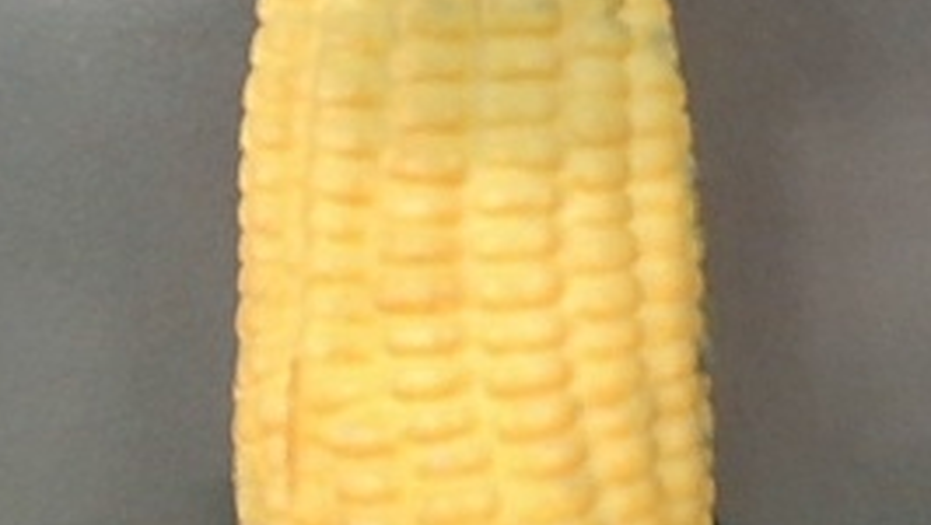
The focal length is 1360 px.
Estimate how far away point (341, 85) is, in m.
0.109
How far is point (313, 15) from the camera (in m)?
0.112
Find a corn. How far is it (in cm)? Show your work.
Pixel: (470, 400)
Edges: (236, 416), (708, 416)
Apparent span = 708 − 236 = 472 px
Real span ≈ 4.0 cm
Depth = focal length × real span / apparent span = 1360 × 4.0 / 472 = 11.5 cm
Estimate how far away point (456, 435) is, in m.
0.108
